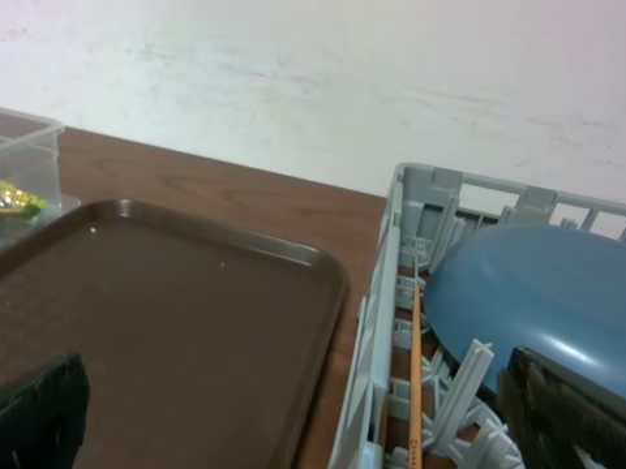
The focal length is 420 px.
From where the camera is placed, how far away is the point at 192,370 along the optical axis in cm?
30.1

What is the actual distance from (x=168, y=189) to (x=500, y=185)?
0.394 m

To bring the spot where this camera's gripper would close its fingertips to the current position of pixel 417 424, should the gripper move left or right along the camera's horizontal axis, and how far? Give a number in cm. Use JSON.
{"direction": "right", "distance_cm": 7.0}

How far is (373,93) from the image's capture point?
567mm

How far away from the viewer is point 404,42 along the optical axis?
20.98 inches

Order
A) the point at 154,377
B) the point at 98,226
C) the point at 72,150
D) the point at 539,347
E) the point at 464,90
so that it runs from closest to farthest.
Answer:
the point at 539,347, the point at 154,377, the point at 98,226, the point at 464,90, the point at 72,150

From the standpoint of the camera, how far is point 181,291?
37.4cm

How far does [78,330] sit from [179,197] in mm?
249

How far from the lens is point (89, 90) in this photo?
658 mm

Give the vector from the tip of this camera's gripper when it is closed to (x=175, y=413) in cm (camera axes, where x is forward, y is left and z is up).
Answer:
(17.4, 8.3, -8.2)

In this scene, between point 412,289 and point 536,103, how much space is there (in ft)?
0.997

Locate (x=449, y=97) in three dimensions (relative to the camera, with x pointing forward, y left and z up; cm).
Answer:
(54.9, -17.3, 17.6)

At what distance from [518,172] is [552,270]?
0.318m

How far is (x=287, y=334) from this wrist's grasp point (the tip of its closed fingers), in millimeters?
258

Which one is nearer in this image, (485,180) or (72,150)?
(485,180)

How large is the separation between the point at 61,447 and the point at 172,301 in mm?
288

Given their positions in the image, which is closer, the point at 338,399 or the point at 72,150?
the point at 338,399

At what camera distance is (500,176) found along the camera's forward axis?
1.895 feet

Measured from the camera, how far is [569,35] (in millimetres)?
496

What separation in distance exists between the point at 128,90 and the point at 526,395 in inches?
27.40

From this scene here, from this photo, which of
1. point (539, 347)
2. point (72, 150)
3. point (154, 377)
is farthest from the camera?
point (72, 150)

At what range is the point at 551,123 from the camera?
0.537 meters

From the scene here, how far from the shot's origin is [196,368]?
304 mm

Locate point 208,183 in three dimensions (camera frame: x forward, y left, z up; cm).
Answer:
(57.9, 14.6, 7.1)

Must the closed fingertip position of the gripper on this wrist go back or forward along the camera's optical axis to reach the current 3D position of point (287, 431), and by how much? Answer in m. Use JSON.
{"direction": "forward", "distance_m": 0.177}

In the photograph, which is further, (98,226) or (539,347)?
(98,226)

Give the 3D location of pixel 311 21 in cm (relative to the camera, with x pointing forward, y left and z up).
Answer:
(54.4, 0.3, 27.6)
